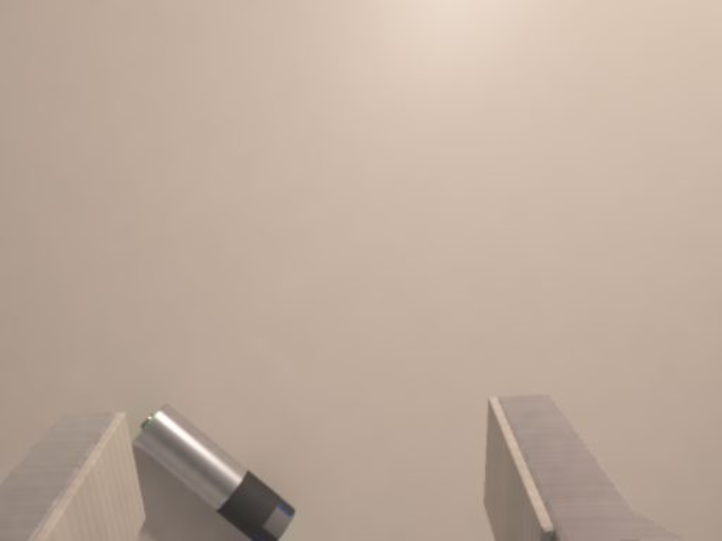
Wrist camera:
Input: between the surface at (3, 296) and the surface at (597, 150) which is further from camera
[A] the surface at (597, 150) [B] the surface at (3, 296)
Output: [A] the surface at (597, 150)
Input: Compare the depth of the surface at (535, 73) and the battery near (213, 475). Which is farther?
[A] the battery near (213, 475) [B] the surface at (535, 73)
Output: [B] the surface at (535, 73)
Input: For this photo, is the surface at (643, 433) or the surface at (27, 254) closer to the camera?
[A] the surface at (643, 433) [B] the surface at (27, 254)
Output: [B] the surface at (27, 254)
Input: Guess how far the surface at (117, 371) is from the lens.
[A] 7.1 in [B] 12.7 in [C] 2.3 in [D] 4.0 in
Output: [A] 7.1 in
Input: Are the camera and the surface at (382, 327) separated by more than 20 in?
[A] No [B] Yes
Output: [A] No
